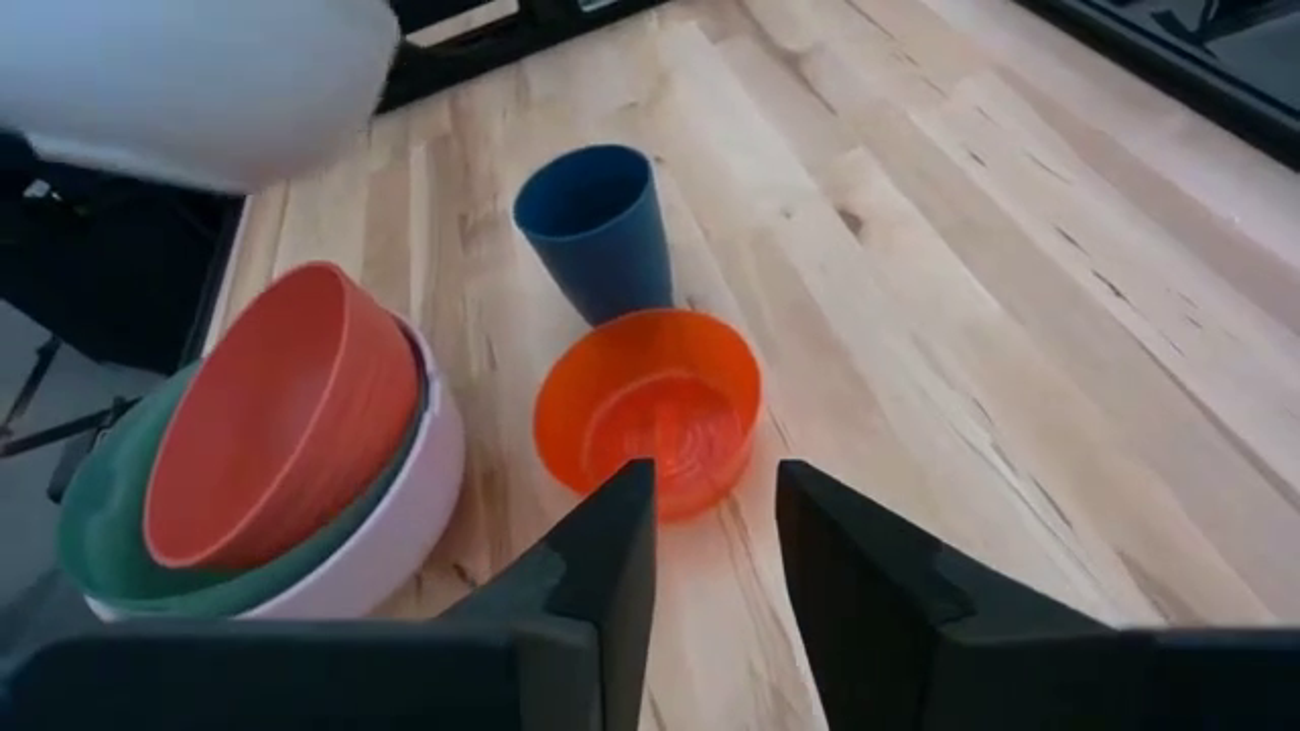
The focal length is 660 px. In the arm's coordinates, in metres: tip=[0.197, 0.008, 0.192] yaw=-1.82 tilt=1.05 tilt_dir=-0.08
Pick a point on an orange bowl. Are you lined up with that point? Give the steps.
Orange bowl: pixel (653, 388)
Where the gripper would land if lowered straight down: (818, 723)
Offset right in the picture ≈ -0.069 m
Offset up in the picture ≈ 0.181 m
Picture right, in the arm's axes = (cos(yaw), sin(yaw)) = (cos(-1.82), sin(-1.82)) = (-0.247, -0.969)
Picture up, in the arm's axes = (-sin(yaw), cos(yaw)) = (0.969, -0.247)
Move = offset right × picture right + offset up × picture up = -0.069 × (-0.247, -0.969) + 0.181 × (0.969, -0.247) = (0.192, 0.022) m
Goal = tip + move = (0.197, 0.008) + (0.192, 0.022) = (0.389, 0.030) m
Distance to move = √(0.192² + 0.022²) = 0.193 m
Lined up (within 0.02 m)? 0.193 ≥ 0.02, so no
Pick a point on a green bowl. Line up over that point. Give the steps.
Green bowl: pixel (106, 559)
Where the gripper would land if lowered straight down: (818, 723)
Offset right in the picture ≈ -0.291 m
Offset up in the picture ≈ 0.059 m
Picture right, in the arm's axes = (cos(yaw), sin(yaw)) = (cos(-1.82), sin(-1.82)) = (-0.247, -0.969)
Picture up, in the arm's axes = (-sin(yaw), cos(yaw)) = (0.969, -0.247)
Move = offset right × picture right + offset up × picture up = -0.291 × (-0.247, -0.969) + 0.059 × (0.969, -0.247) = (0.129, 0.267) m
Goal = tip + move = (0.197, 0.008) + (0.129, 0.267) = (0.326, 0.275) m
Distance to move = √(0.129² + 0.267²) = 0.297 m
Lined up before the move (within 0.02 m)? 0.297 ≥ 0.02, so no
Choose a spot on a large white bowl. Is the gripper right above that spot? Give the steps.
Large white bowl: pixel (354, 579)
Where the gripper would land if lowered straight down: (818, 723)
Offset right in the picture ≈ -0.179 m
Offset up in the picture ≈ 0.049 m
Picture right, in the arm's axes = (cos(yaw), sin(yaw)) = (cos(-1.82), sin(-1.82)) = (-0.247, -0.969)
Picture up, in the arm's axes = (-sin(yaw), cos(yaw)) = (0.969, -0.247)
Move = offset right × picture right + offset up × picture up = -0.179 × (-0.247, -0.969) + 0.049 × (0.969, -0.247) = (0.092, 0.161) m
Goal = tip + move = (0.197, 0.008) + (0.092, 0.161) = (0.289, 0.169) m
Distance to move = √(0.092² + 0.161²) = 0.185 m
Lined up (within 0.02 m)? 0.185 ≥ 0.02, so no
